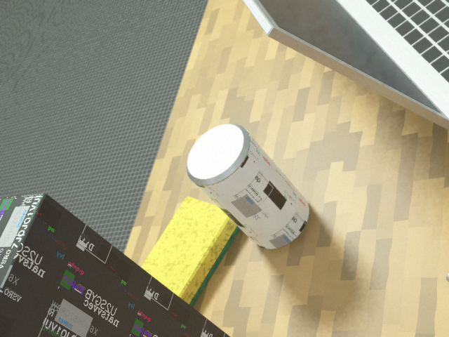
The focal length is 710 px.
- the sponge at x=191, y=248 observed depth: 70.9 centimeters.
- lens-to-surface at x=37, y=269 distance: 36.3 centimeters.
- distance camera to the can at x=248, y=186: 61.3 centimeters.
